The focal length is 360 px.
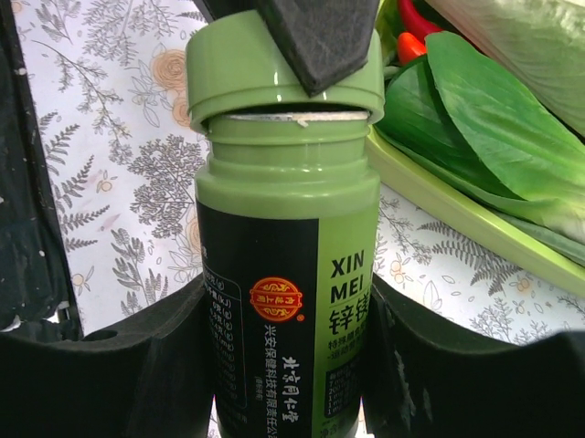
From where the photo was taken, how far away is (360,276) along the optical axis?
9.1 cm

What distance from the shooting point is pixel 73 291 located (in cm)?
26.0

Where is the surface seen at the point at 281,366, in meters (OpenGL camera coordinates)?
(-0.003, -0.036, -0.091)

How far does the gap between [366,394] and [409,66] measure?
0.184 meters

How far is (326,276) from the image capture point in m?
0.084

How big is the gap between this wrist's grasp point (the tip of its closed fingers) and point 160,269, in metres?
0.158

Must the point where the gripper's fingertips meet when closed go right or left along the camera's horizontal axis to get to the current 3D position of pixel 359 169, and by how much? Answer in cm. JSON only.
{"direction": "right", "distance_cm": 1.7}

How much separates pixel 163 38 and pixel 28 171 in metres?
0.156

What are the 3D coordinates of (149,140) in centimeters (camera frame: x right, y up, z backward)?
(-11.6, 6.7, -29.0)

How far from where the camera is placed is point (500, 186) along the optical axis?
0.215m

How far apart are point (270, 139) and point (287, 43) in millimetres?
19

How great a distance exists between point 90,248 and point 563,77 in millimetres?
341

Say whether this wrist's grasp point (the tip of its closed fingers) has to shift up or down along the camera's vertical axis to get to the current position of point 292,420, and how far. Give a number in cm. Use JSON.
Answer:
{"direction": "down", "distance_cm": 3.5}

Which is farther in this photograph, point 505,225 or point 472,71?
point 505,225

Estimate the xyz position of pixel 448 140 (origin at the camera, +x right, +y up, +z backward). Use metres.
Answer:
(0.094, 0.051, -0.217)

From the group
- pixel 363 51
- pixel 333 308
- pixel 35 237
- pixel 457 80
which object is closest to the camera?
pixel 363 51

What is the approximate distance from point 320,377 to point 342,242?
0.038m

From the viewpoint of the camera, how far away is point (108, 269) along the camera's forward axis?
26.5 centimetres

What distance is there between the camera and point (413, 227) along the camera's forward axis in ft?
1.029

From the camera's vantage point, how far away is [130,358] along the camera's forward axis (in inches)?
2.37

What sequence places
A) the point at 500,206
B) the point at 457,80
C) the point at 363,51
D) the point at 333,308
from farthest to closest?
the point at 500,206 → the point at 457,80 → the point at 333,308 → the point at 363,51

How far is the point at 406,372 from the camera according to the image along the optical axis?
0.251 ft

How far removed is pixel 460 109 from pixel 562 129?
7.2cm

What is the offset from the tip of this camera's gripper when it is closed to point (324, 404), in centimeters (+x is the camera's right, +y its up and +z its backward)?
(1.0, -3.1, 5.1)

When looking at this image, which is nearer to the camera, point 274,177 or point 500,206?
point 274,177

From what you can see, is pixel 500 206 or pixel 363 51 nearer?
pixel 363 51

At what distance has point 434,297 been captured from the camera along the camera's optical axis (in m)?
0.303
